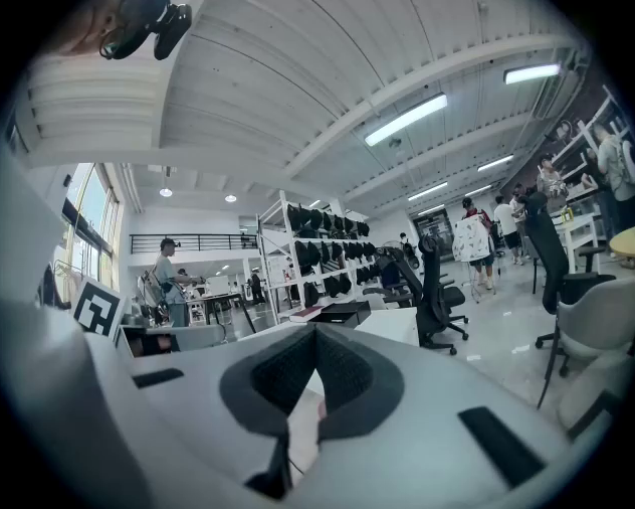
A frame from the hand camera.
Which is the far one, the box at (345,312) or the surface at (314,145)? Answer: The surface at (314,145).
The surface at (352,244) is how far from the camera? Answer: ~2.18 meters.
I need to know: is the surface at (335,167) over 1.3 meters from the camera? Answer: Yes.
